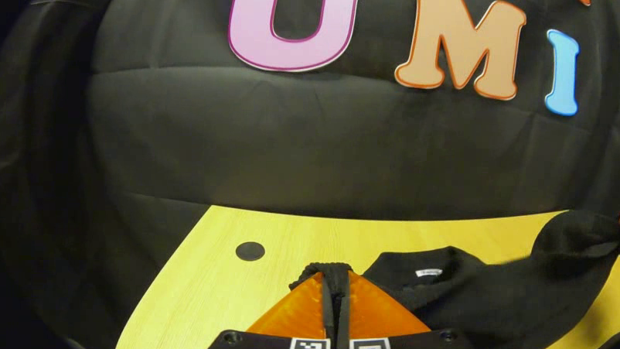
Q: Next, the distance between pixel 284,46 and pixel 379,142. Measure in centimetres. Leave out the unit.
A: 29.1
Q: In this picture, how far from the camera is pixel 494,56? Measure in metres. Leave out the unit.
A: 0.355
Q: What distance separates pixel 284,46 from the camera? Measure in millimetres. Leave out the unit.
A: 414
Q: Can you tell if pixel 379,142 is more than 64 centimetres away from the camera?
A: Nope.
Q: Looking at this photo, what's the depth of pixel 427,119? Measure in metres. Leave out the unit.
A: 0.447
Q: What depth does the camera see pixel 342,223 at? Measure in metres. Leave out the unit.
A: 0.506
